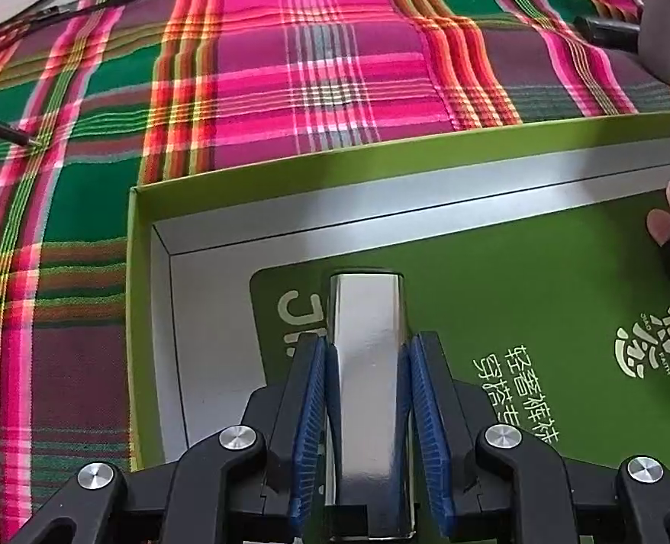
**Question:** I need to know which is nearer the camera, pixel (469, 426) or pixel (576, 347).
a: pixel (469, 426)
b: pixel (576, 347)
**Answer:** a

**Question:** I need to know which is nearer the camera, pixel (328, 422) or pixel (649, 126).
a: pixel (649, 126)
b: pixel (328, 422)
**Answer:** b

**Question:** I need to know which is nearer the camera, pixel (549, 455) or pixel (394, 336).
a: pixel (549, 455)
b: pixel (394, 336)
**Answer:** a

**Question:** Can you tell if pixel (186, 191) is more than 80 millimeters away from the camera?
a: Yes
b: No
**Answer:** a

**Question:** What's the distance between pixel (469, 426) and pixel (549, 455)?
**Answer:** 17 millimeters

